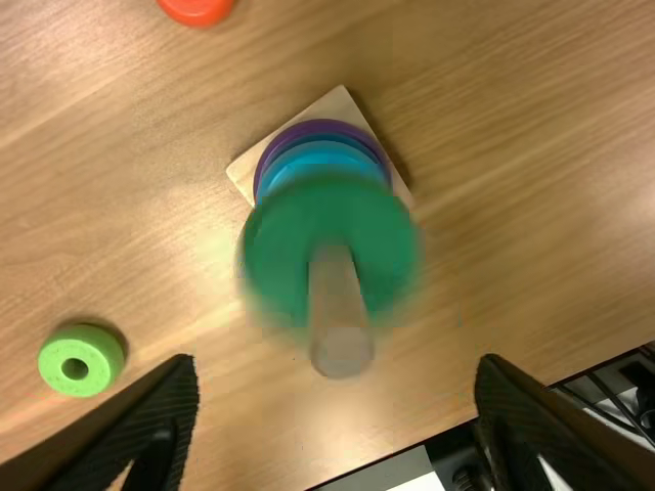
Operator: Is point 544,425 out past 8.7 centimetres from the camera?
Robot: no
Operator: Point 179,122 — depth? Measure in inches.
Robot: The depth is 9.4 inches.
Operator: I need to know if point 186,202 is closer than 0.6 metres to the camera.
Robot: yes
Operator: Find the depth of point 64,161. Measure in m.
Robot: Estimated at 0.243 metres.
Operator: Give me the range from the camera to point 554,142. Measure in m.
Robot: Maybe 0.258 metres.
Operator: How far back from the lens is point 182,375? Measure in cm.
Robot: Estimated at 7.6 centimetres.
